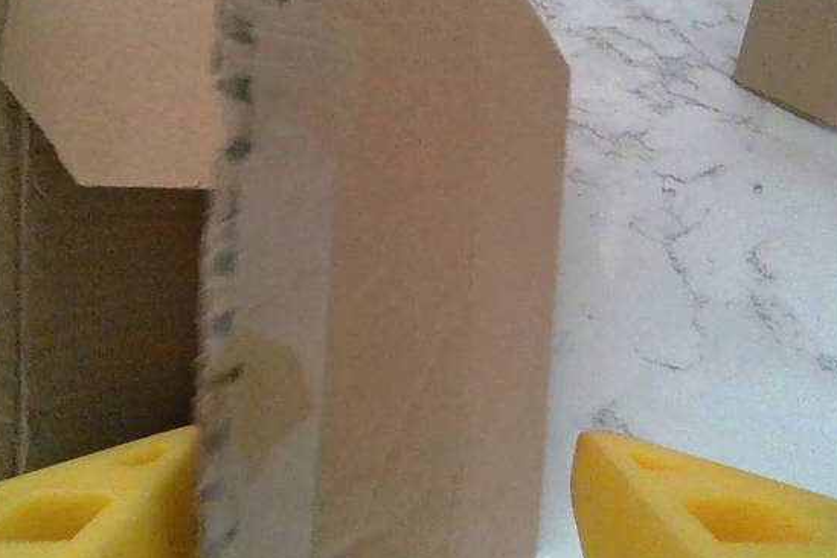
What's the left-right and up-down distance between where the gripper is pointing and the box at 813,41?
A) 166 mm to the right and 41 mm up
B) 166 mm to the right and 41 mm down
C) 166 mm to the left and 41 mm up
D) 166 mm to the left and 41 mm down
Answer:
A
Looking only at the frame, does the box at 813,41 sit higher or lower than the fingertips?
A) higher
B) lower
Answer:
A
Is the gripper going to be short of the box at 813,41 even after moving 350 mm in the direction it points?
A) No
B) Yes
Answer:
A
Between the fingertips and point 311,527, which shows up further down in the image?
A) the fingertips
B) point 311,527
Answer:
B
